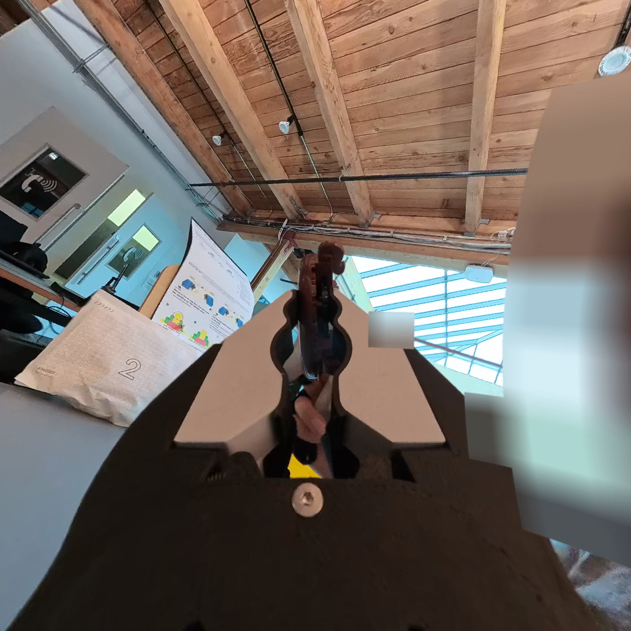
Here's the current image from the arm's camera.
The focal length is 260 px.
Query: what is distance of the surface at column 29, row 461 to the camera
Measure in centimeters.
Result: 29 cm.
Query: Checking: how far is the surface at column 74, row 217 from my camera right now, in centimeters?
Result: 331 cm.
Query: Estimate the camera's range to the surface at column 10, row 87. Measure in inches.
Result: 114 in.
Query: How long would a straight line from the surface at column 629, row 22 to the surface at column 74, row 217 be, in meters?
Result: 5.05 m.
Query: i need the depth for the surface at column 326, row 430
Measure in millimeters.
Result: 225 mm.
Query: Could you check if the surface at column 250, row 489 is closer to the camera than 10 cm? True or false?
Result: True.
